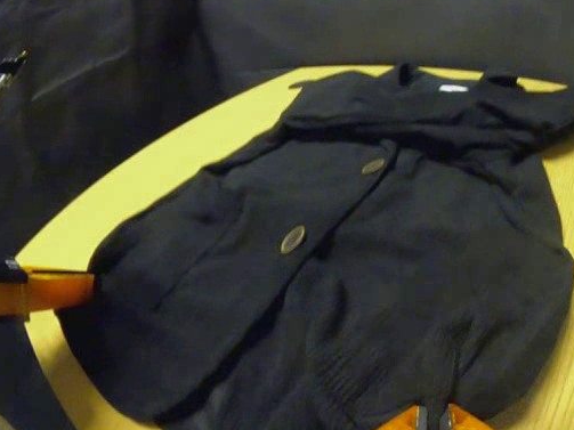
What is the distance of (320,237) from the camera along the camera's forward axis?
277 mm

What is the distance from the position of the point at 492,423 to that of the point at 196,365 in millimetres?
180

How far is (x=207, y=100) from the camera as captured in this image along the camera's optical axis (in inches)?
43.36

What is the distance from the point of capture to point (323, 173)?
0.366 m

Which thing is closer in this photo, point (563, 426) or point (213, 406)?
point (563, 426)

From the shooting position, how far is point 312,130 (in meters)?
0.431

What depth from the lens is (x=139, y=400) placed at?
21.1 centimetres

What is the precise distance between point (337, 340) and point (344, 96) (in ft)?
1.177

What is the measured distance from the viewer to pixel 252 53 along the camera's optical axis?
0.921 m

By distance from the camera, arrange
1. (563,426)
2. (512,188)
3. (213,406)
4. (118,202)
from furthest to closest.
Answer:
(118,202)
(512,188)
(213,406)
(563,426)

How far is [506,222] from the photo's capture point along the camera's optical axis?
246mm

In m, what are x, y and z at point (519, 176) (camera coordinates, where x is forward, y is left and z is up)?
(0.287, -0.199, 0.048)

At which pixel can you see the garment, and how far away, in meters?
(365,268), 0.247 meters

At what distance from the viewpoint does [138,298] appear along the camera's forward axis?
0.291 meters

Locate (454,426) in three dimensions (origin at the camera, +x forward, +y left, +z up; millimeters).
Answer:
(98, -52, -80)

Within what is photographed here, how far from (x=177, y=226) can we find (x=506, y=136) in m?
0.333

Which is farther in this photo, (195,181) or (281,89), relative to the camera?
(281,89)

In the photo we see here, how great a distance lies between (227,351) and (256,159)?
27.8 cm
